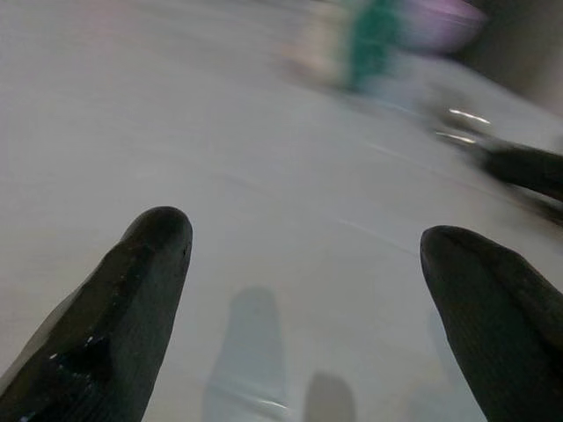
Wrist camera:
* **excess range of the point at (457, 124) relative to the point at (152, 212) (cm):** 27.0
* **camera proximity the point at (370, 132) vs the point at (134, 268):** point at (134, 268)
* **the point at (483, 273) z-depth (cm):** 7.5
* **the point at (464, 312) range from camera (cm):** 8.1
* **distance from camera to the point at (360, 107) (cm):** 32.8
